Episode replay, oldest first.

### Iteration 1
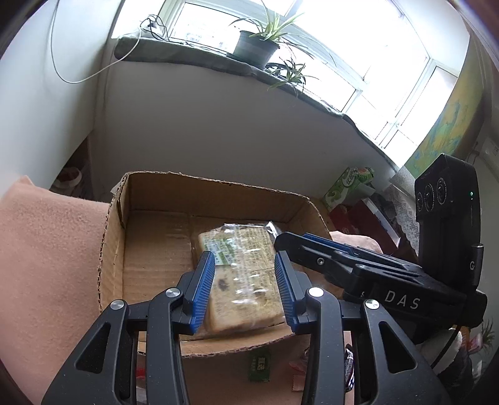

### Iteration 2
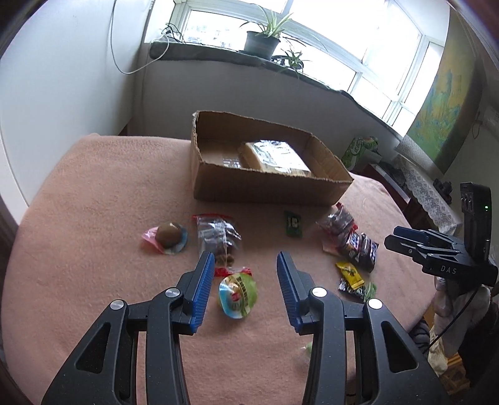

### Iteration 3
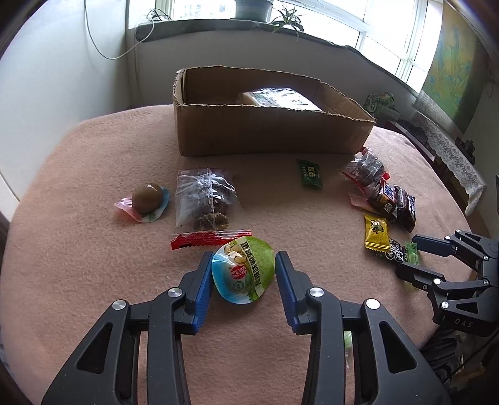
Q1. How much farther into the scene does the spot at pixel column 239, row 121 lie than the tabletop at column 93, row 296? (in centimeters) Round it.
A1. 7 cm

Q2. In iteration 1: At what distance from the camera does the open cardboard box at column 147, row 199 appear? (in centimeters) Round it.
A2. 20 cm

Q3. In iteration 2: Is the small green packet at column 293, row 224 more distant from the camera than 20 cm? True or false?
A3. True

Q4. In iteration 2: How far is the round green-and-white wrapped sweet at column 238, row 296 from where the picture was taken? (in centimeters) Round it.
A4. 15 cm

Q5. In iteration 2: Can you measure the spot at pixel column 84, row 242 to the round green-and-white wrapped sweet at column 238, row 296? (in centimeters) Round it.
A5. 17 cm

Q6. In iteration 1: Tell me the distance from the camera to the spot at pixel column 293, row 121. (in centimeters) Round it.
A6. 63 cm

